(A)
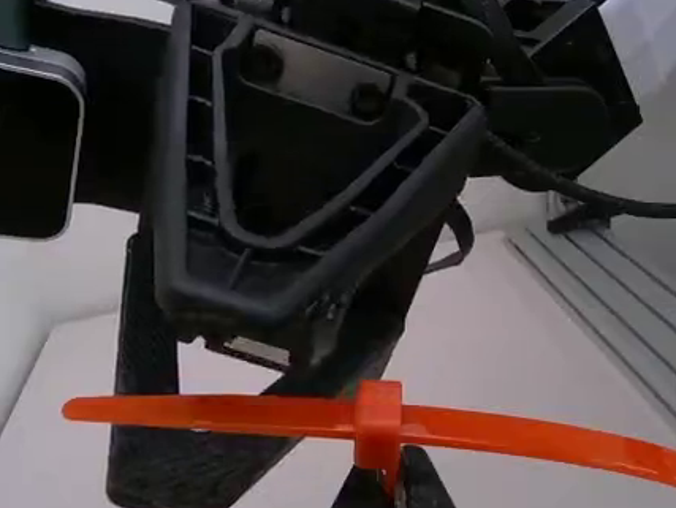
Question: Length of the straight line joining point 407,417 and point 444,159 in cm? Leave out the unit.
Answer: 5.2

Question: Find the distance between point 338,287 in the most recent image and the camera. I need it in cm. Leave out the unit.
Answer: 9.2

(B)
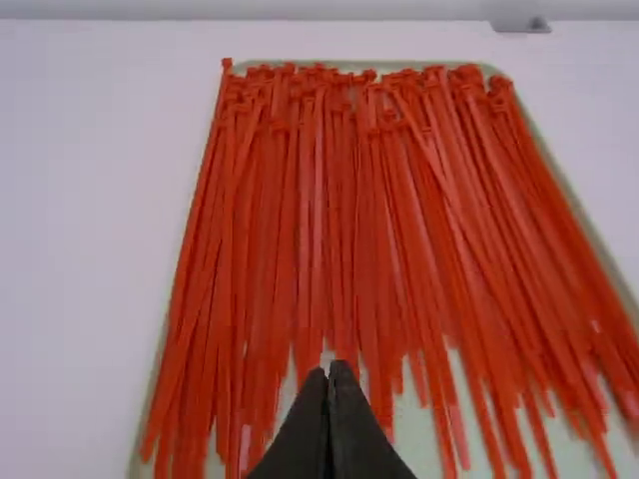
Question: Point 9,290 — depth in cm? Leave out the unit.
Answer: 22.3

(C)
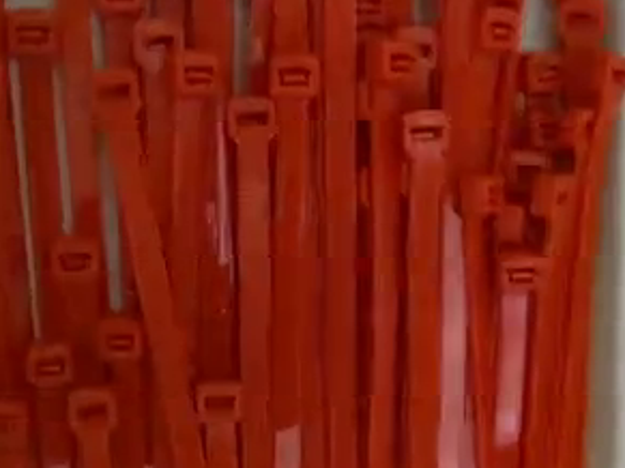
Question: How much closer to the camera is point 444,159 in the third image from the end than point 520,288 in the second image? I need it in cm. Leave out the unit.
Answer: 11.4

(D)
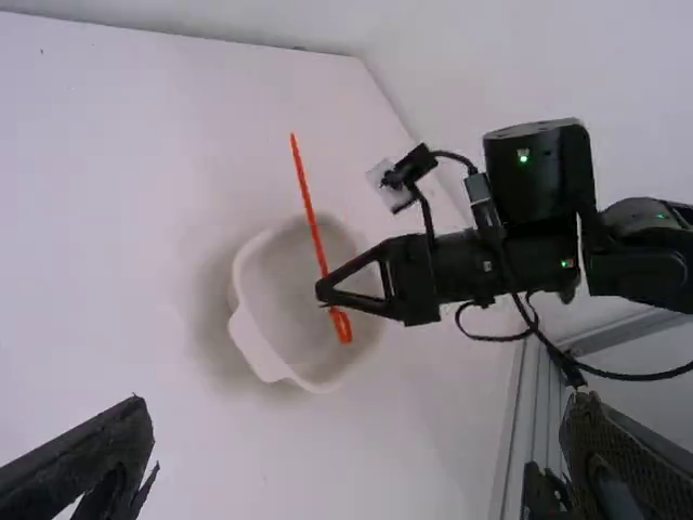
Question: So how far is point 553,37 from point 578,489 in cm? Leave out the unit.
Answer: 85.9

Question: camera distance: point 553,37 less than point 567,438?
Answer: no

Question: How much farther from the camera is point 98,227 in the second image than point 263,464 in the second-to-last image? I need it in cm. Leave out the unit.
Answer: 8.2

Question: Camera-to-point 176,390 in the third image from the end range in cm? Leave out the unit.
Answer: 18.8

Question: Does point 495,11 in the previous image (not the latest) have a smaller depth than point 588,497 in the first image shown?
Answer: yes

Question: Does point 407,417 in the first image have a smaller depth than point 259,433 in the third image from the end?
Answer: yes

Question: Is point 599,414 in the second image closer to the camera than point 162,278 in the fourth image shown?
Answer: yes

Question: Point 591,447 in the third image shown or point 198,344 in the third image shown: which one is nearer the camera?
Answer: point 198,344 in the third image shown

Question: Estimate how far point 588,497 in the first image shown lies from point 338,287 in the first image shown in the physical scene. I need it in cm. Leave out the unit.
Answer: 49.8

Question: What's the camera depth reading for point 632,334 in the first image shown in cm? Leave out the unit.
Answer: 64.2

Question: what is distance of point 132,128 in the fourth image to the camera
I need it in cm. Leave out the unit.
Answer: 36.5

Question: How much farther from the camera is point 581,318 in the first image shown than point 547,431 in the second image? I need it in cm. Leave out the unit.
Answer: 52.1

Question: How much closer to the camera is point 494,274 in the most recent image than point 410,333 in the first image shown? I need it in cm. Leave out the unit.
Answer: 44.2

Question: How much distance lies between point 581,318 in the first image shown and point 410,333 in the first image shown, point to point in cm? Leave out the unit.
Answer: 20.4

